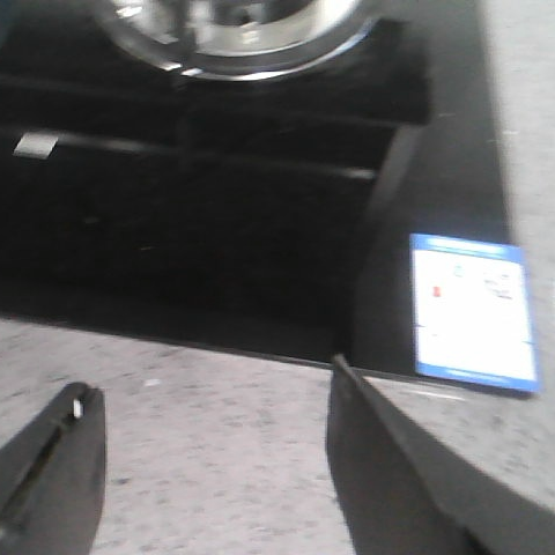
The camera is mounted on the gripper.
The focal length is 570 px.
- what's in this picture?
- a shiny black panel with a round metallic part at the top and a blue-and-white label on its right side, sitting on a speckled grey surface with two dark gripper fingers in front.
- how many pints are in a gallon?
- there are 8 pints in a gallon.
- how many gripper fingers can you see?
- there are two gripper fingers.
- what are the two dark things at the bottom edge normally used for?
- they look like gripper fingers, which are used for grabbing and holding things.
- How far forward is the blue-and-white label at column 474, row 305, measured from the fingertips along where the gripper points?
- ~12.5 cm.
